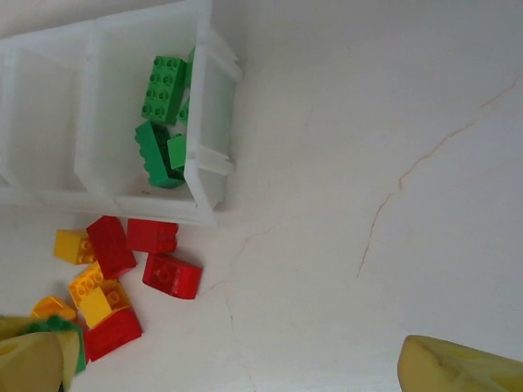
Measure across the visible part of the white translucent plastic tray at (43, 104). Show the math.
Actual span ≈ 18.8 cm
Edges: (82, 211), (100, 17)
Span in pixels = √((100 − 82)² + (211 − 17)²) = 195 px
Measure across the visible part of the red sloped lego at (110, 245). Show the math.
Actual span ≈ 6.6 cm
Edges: (100, 218), (121, 274)
Span in pixels = √((121 − 100)² + (274 − 218)²) = 60 px
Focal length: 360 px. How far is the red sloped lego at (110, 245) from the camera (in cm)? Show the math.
Distance from the camera = focal length × actual span ÷ span in pixels = 360 × 6.6 ÷ 60 = 39.6 cm
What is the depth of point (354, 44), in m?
0.305
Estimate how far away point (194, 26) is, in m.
0.309
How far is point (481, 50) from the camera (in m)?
0.266
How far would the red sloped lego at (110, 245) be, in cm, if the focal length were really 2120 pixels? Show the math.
Distance from the camera = focal length × actual span ÷ span in pixels = 2120 × 6.6 ÷ 60 = 233.2 cm
